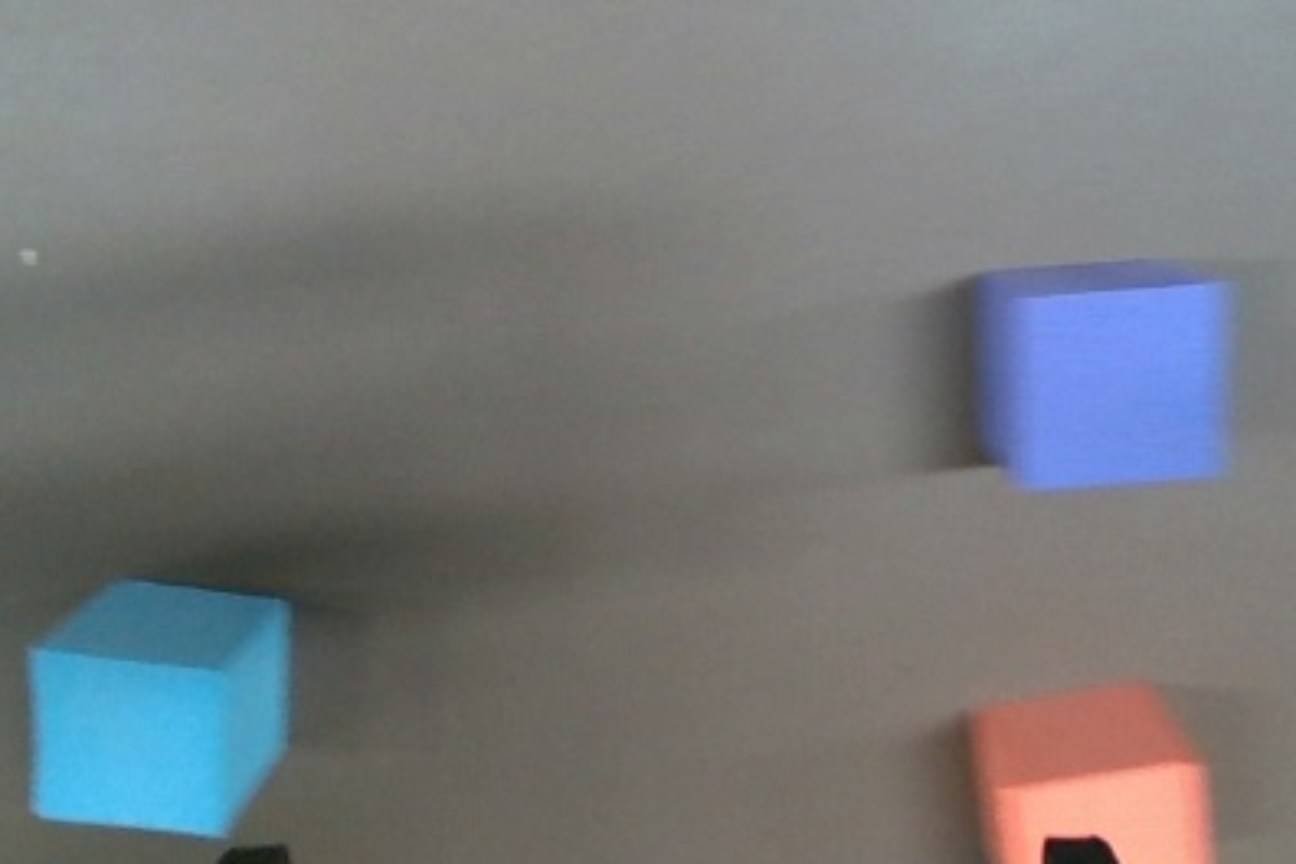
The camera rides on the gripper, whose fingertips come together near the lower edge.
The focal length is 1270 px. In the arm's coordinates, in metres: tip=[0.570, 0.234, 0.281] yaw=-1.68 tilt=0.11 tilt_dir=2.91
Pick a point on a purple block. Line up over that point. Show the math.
Purple block: pixel (1107, 374)
Where the gripper would land: (725, 389)
Offset right in the image ≈ 0.115 m
Offset up in the image ≈ 0.017 m
Image right, in the arm's axes = (cos(yaw), sin(yaw)) = (cos(-1.68), sin(-1.68)) = (-0.109, -0.994)
Image up, in the arm's axes = (-sin(yaw), cos(yaw)) = (0.994, -0.109)
Move = offset right × image right + offset up × image up = 0.115 × (-0.109, -0.994) + 0.017 × (0.994, -0.109) = (0.004, -0.116) m
Target = tip + move = (0.570, 0.234) + (0.004, -0.116) = (0.574, 0.118) m
Distance to move = √(0.004² + (-0.116)²) = 0.116 m
Lined up before moving (within 0.02 m)? 0.116 ≥ 0.02, so no
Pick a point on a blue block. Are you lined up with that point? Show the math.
Blue block: pixel (165, 708)
Where the gripper would land: (725, 389)
Offset right in the image ≈ -0.178 m
Offset up in the image ≈ -0.090 m
Image right, in the arm's axes = (cos(yaw), sin(yaw)) = (cos(-1.68), sin(-1.68)) = (-0.109, -0.994)
Image up, in the arm's axes = (-sin(yaw), cos(yaw)) = (0.994, -0.109)
Move = offset right × image right + offset up × image up = -0.178 × (-0.109, -0.994) + (-0.090) × (0.994, -0.109) = (-0.070, 0.187) m
Target = tip + move = (0.570, 0.234) + (-0.070, 0.187) = (0.500, 0.421) m
Distance to move = √((-0.070)² + 0.187²) = 0.200 m
Lined up (within 0.02 m)? 0.200 ≥ 0.02, so no
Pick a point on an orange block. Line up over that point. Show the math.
Orange block: pixel (1101, 803)
Where the gripper would land: (725, 389)
Offset right in the image ≈ 0.123 m
Offset up in the image ≈ -0.128 m
Image right, in the arm's axes = (cos(yaw), sin(yaw)) = (cos(-1.68), sin(-1.68)) = (-0.109, -0.994)
Image up, in the arm's axes = (-sin(yaw), cos(yaw)) = (0.994, -0.109)
Move = offset right × image right + offset up × image up = 0.123 × (-0.109, -0.994) + (-0.128) × (0.994, -0.109) = (-0.141, -0.108) m
Target = tip + move = (0.570, 0.234) + (-0.141, -0.108) = (0.429, 0.126) m
Distance to move = √((-0.141)² + (-0.108)²) = 0.178 m
Lined up before moving (within 0.02 m)? 0.178 ≥ 0.02, so no
